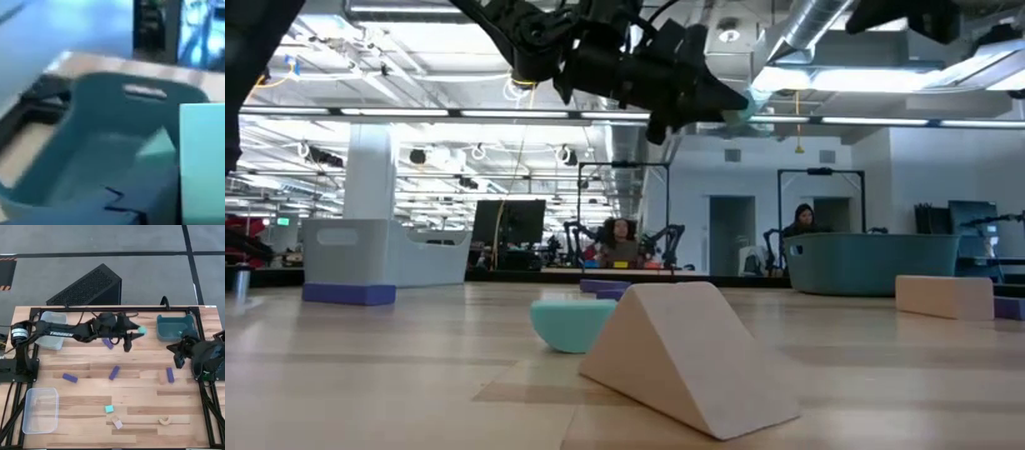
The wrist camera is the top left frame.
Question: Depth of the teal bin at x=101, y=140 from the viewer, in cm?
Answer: Roughly 47.3 cm

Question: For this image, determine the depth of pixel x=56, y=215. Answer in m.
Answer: Roughly 0.069 m

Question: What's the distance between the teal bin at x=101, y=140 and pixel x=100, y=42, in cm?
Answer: Roughly 228.3 cm

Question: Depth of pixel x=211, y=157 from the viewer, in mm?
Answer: Roughly 94 mm

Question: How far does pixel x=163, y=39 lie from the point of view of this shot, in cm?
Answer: Roughly 243.7 cm

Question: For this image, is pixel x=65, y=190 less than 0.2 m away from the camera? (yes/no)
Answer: No

